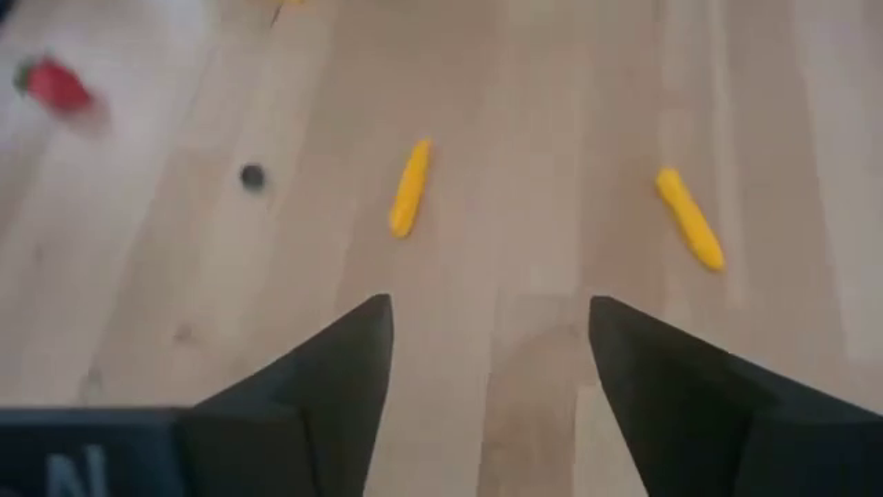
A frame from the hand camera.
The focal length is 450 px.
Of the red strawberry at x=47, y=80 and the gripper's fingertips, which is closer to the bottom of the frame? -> the gripper's fingertips
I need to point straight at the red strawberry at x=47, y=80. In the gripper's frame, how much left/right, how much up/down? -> left by 11.2 in and up by 2.1 in
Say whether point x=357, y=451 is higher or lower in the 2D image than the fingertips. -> lower
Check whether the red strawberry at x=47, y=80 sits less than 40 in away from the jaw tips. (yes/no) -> yes
